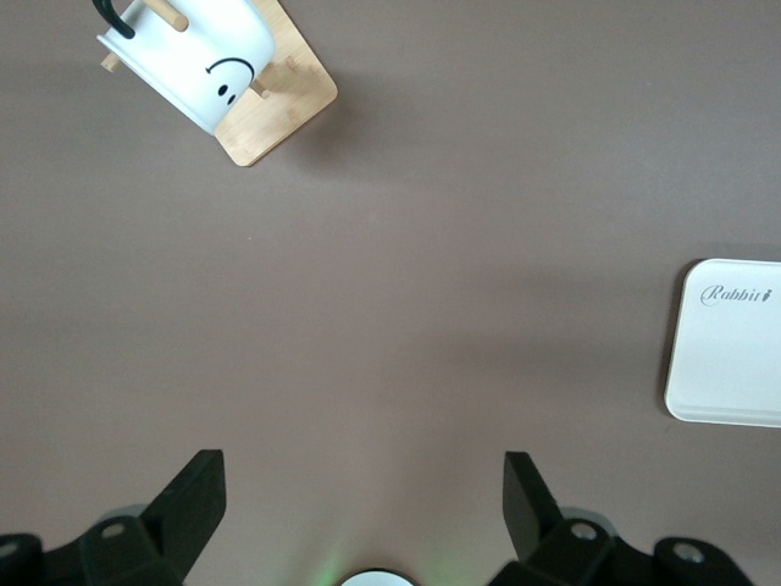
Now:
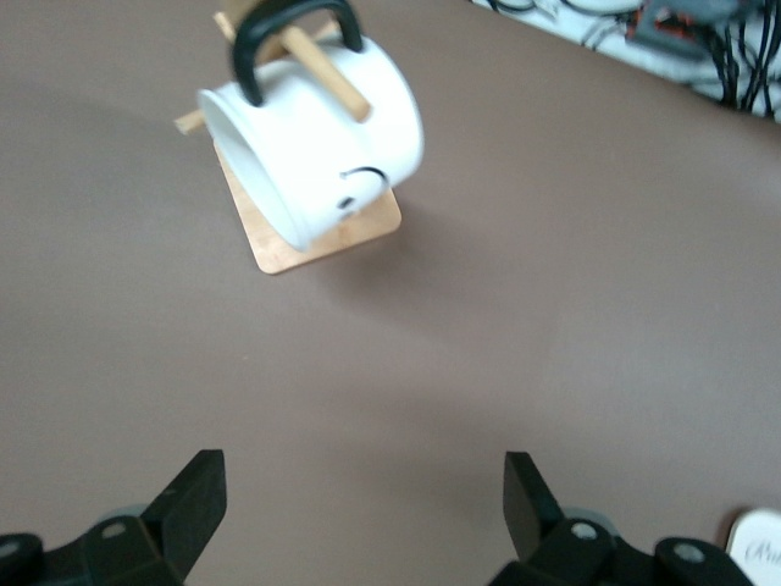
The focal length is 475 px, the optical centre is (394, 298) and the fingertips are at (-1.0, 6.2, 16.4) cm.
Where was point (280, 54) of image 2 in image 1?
out of view
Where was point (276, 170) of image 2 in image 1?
[168, 81]
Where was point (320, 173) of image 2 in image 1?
[193, 73]
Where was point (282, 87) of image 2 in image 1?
[141, 18]
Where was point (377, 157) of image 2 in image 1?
[228, 48]
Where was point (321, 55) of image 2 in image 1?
out of view
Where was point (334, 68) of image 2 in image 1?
out of view
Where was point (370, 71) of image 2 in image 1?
out of view
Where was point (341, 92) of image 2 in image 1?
[162, 13]
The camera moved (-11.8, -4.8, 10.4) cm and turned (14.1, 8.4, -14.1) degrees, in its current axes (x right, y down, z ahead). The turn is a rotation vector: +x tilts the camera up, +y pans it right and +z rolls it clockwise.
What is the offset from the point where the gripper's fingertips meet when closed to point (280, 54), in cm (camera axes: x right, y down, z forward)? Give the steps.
Same point in image 1: out of view, so can't triangulate
Depth ≈ 22.9 cm
Right of the camera ≈ -5.6 cm
Down from the camera ≈ -11.9 cm
From the fingertips = (right, down, depth) − fingertips = (-5.6, -11.9, 22.9) − (-1.0, 6.2, 16.4) = (-4.6, -18.1, 6.5) cm
Between the fingers? no
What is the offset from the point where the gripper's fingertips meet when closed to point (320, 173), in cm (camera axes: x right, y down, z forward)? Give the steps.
Same point in image 1: (193, 73)
Lens distortion: small
Without the rotation = (193, 73) rotated by (-14.1, -8.4, 14.1) degrees = (176, 145)
Parallax in x = 176 − 320 = -144 px
Pixels from centre = 176 − 394 = -218 px
Depth = (focal length × move right − pixels from centre × move ahead) ÷ parallax = (475 × (-11.8) − (-218) × 10.4) ÷ (-144) = (-5605 − (-2267.2)) ÷ (-144) = -3337.8 ÷ (-144) = 23.2 cm
Right of the camera = (x − centre x) × depth ÷ focal length = (320 − 394) × 23.2 ÷ 475 = -3.6 cm
Down from the camera = (y − centre y) × depth ÷ focal length = (173 − 298) × 23.2 ÷ 475 = -6.1 cm
From the fingertips = (right, down, depth) − fingertips = (-3.6, -6.1, 23.2) − (-1.0, 6.2, 16.4) = (-2.6, -12.3, 6.8) cm
Between the fingers? no
